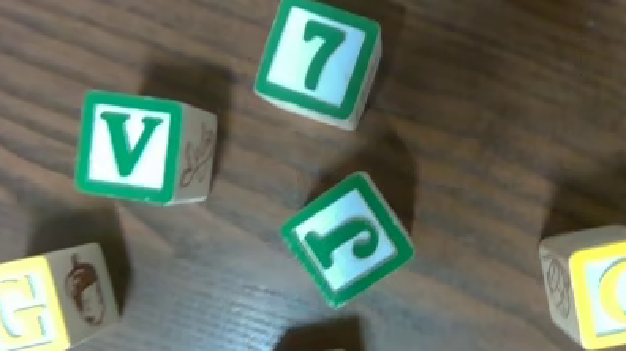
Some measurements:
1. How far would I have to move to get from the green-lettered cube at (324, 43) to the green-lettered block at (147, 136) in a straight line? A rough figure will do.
6 cm
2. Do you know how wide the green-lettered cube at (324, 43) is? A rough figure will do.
3 cm
